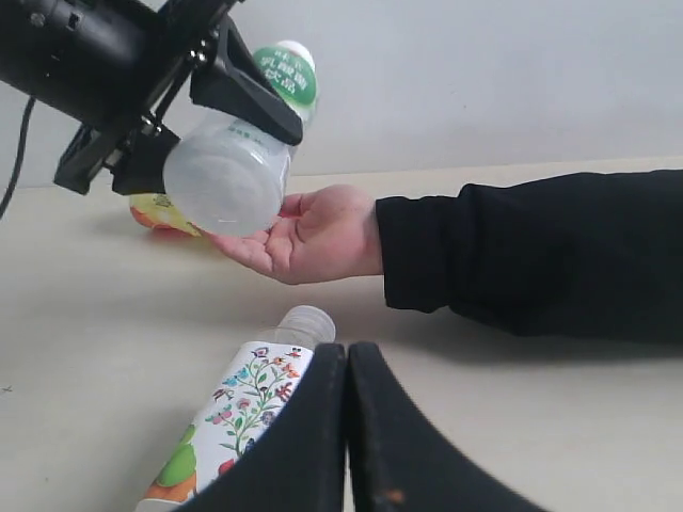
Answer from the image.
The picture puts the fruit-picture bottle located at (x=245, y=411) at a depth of 11.0 inches.
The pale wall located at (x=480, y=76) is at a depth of 24.2 inches.
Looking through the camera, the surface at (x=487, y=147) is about 26.2 inches away.
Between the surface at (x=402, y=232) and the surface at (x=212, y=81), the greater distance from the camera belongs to the surface at (x=402, y=232).
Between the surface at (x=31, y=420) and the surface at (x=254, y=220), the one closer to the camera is the surface at (x=254, y=220).
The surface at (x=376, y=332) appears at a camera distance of 16.6 inches.
